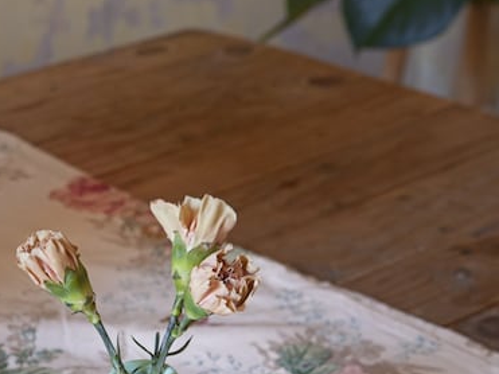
Distance from camera: which is greater, the point at (234, 335) or the flower arrangement?
A: the flower arrangement B: the point at (234, 335)
Answer: B
How far are the plant stem near (166, 343) and the flower arrangement near (191, 279) from each other?
A: 0.05 m B: 0.03 m
Answer: A
Please determine how far apart the point at (289, 315) and the point at (326, 311) are. Give it in metres.
Answer: 0.03 m.
Estimate the camera's range to the plant stem near (166, 343).
A: 0.62 m B: 1.00 m
Answer: B
How far does the camera sit from the point at (289, 315)?
A: 2.77 m B: 1.35 m
Answer: B
